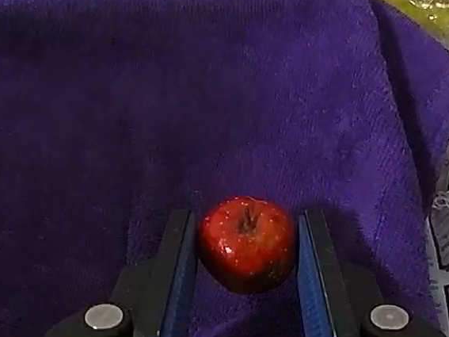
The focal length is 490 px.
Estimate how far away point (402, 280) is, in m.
0.104
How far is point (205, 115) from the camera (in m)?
0.174
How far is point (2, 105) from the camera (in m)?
0.186
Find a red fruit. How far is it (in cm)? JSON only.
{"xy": [247, 235], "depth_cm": 10.8}
